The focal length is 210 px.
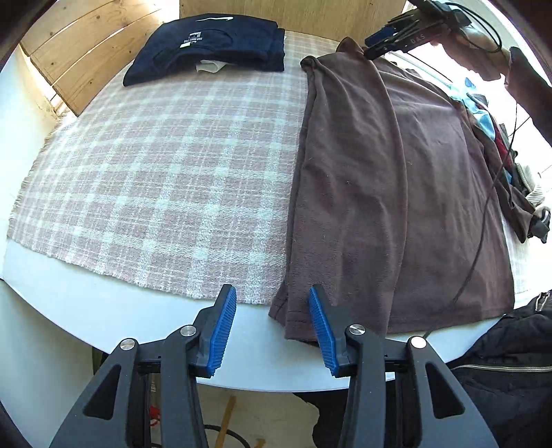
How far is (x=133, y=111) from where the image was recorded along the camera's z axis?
0.199 m

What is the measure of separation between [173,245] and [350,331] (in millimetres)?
139

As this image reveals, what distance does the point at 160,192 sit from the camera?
0.168m

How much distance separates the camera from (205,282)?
148 mm

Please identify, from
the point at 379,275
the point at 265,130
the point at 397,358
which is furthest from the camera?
the point at 265,130

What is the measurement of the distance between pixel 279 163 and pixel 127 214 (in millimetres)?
148

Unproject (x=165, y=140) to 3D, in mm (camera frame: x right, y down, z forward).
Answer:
(-114, -98, 187)

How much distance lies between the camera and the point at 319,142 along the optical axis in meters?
0.177

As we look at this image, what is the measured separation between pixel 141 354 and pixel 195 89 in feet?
0.939

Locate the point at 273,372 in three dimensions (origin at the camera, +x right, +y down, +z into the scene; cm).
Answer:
(0.0, 10.2, 13.0)

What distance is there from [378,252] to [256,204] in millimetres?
106

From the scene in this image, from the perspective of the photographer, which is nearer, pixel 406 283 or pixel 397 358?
pixel 397 358

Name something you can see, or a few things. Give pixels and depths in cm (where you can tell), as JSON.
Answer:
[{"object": "pink-and-white checked cloth", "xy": [145, 179], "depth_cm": 17.2}, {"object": "brown garment", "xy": [397, 193], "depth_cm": 17.0}, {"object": "black cable", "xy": [481, 242]}, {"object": "white table", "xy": [114, 321], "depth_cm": 12.8}]

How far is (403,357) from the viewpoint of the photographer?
0.200 feet

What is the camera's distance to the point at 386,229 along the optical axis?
6.13 inches

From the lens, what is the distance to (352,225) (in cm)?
15.7

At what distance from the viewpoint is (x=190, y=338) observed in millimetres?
71

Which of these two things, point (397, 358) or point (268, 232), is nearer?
point (397, 358)
